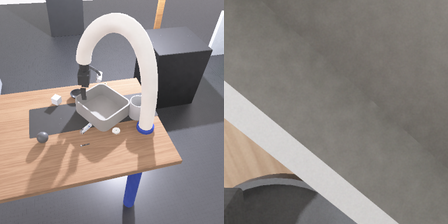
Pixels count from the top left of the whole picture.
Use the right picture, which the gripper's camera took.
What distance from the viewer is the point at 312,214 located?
19.4 cm

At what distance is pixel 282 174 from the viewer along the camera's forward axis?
16.9 centimetres

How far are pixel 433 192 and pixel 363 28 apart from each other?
0.07 metres

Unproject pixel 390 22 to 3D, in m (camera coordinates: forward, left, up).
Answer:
(0.156, -0.024, 0.039)

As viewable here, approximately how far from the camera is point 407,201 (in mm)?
112

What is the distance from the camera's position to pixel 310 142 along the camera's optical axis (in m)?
0.10

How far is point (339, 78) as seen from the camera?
158 mm

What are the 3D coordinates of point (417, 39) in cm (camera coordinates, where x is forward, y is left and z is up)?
(15.7, -3.6, 3.2)

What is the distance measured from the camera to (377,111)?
162mm

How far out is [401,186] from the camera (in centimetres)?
11.8

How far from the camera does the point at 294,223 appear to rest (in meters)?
0.20

